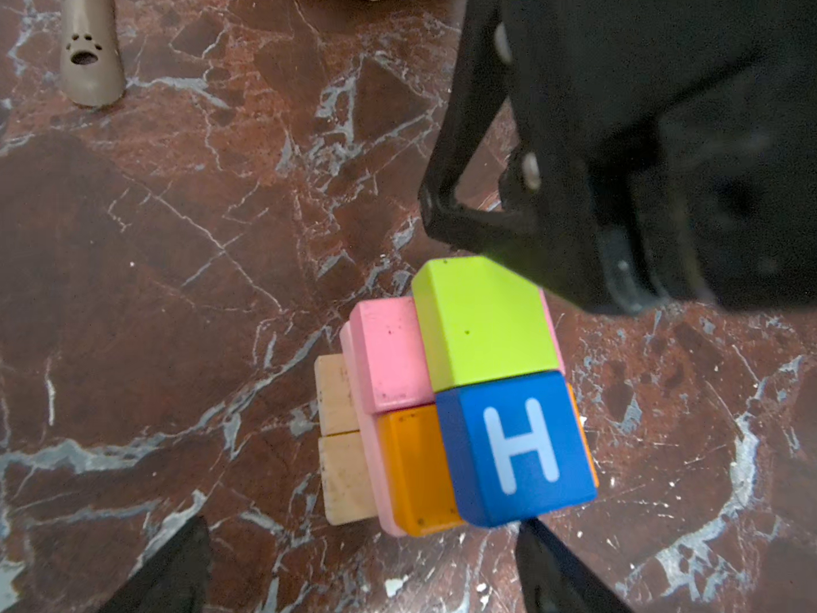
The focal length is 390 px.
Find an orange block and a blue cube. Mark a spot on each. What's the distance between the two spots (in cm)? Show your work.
Orange block: at (419, 482), depth: about 9.9 cm
Blue cube: at (515, 443), depth: about 9.0 cm
Difference across the image: about 2.4 cm
Depth difference = 9.9 - 9.0 = 0.9 cm
Straight-line distance = sqrt(difference across the image^2 + depth difference^2) = sqrt(2.4^2 + 0.9^2) = 2.6 cm
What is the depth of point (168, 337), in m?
0.136
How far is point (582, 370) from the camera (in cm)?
17.0
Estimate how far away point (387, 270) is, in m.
0.162
